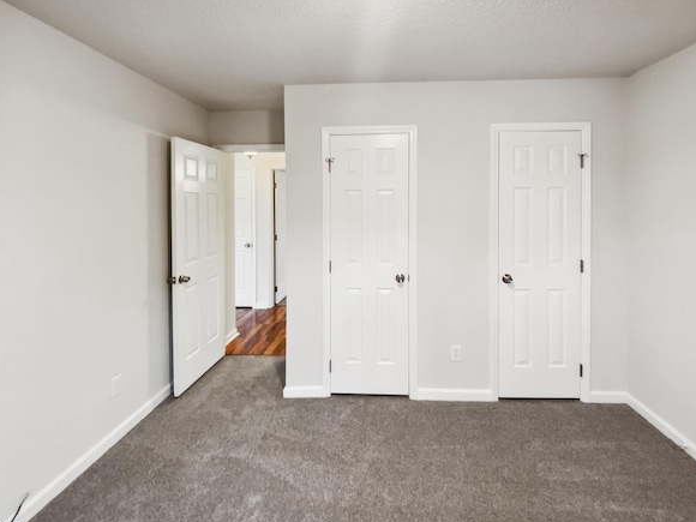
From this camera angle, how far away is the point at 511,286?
2886 millimetres

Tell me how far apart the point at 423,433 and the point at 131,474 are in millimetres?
1649

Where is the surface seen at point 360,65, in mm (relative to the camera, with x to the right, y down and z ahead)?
(83, -1236, 2547)

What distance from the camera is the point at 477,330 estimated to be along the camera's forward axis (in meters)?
2.92

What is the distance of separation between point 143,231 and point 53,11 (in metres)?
1.30

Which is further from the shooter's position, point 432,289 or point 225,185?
point 225,185

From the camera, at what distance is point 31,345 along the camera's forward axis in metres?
1.92

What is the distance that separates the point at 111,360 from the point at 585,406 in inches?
125

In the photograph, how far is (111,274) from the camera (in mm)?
2464

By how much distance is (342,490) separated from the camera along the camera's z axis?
6.45 ft

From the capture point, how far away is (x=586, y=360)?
2.84m

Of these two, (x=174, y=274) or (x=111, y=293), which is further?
(x=174, y=274)

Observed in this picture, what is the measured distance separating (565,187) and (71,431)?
339 centimetres

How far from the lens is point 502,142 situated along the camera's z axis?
9.29 feet

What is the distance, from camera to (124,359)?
8.53 ft

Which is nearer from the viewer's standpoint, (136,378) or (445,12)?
(445,12)

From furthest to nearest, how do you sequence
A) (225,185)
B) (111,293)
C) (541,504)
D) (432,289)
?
(225,185) → (432,289) → (111,293) → (541,504)

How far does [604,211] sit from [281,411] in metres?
2.68

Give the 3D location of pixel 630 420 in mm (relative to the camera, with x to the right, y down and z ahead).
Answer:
(1870, 1054, 2570)

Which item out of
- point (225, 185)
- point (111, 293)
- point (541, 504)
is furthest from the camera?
point (225, 185)

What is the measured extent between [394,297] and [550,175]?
1.41 metres

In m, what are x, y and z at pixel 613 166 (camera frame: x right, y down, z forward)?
(1.88, -0.67, 2.77)

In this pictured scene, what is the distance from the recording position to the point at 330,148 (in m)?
2.94
